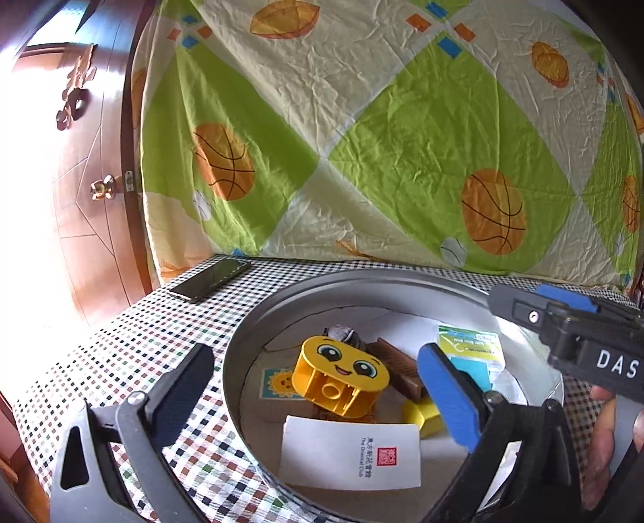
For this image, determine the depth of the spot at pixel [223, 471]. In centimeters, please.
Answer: ~12.3 cm
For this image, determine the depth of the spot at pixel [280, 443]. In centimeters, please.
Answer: ~14.5 cm
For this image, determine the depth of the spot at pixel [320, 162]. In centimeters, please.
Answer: ~40.0 cm
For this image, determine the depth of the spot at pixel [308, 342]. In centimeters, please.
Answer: ~16.1 cm
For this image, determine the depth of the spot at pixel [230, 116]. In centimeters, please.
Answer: ~37.4 cm
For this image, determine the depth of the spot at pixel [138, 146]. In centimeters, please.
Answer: ~41.3 cm
